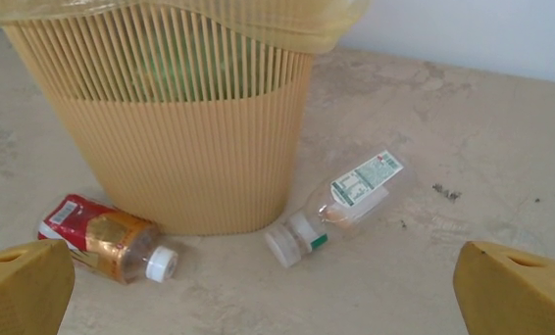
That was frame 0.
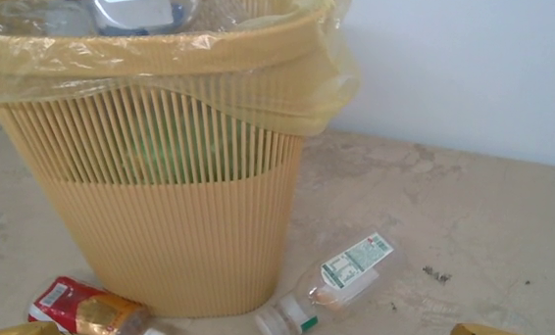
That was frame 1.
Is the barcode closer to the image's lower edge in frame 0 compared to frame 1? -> no
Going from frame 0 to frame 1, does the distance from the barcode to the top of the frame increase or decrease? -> increase
